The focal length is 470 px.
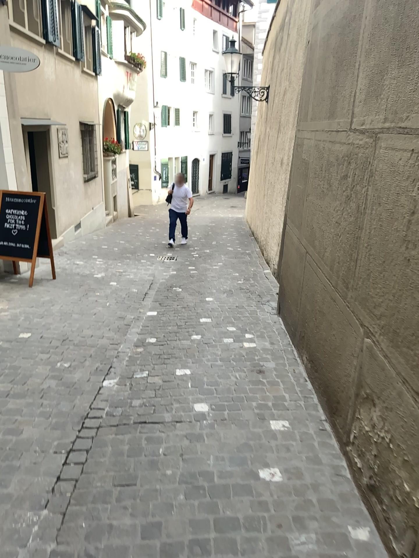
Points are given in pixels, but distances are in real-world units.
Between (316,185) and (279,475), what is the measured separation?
6.75 ft

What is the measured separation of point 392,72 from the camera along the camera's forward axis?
1.97 meters

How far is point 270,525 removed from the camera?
1928 millimetres

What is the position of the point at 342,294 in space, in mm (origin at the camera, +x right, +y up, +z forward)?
(755, -121, 2621)

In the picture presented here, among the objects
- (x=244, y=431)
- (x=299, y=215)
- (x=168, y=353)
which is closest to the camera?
(x=244, y=431)

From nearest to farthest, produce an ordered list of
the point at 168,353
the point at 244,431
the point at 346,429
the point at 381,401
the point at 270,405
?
the point at 381,401, the point at 346,429, the point at 244,431, the point at 270,405, the point at 168,353

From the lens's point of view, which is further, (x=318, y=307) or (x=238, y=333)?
(x=238, y=333)

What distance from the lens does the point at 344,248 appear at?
2.62 metres

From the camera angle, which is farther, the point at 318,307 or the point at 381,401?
the point at 318,307

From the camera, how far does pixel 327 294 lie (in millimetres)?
2973

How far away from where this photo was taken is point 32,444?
8.09 feet

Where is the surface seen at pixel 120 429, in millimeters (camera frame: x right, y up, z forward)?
(-502, -887, 2633)

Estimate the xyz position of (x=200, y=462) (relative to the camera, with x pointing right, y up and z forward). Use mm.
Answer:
(-40, -956, 2346)

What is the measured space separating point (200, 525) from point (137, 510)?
286 mm

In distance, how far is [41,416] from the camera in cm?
274

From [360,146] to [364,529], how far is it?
180 centimetres

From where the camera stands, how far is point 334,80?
10.2ft

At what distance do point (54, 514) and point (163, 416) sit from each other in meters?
0.91

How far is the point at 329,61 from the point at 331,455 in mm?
2593

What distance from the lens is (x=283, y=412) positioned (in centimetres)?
286

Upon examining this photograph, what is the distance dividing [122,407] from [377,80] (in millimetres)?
2291

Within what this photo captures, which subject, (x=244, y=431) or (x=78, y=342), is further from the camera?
(x=78, y=342)

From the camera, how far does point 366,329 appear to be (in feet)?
7.09
